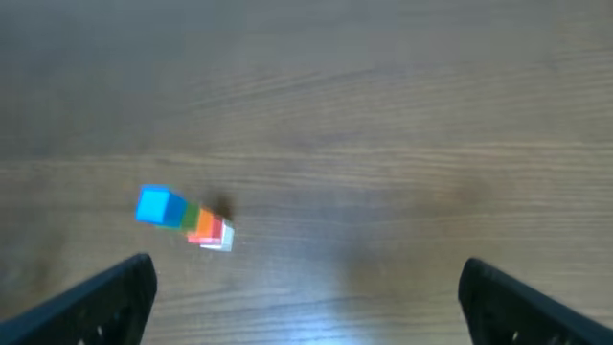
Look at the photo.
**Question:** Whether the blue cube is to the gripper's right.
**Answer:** No.

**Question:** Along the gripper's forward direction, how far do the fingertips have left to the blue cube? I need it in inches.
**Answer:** 5.4 in.

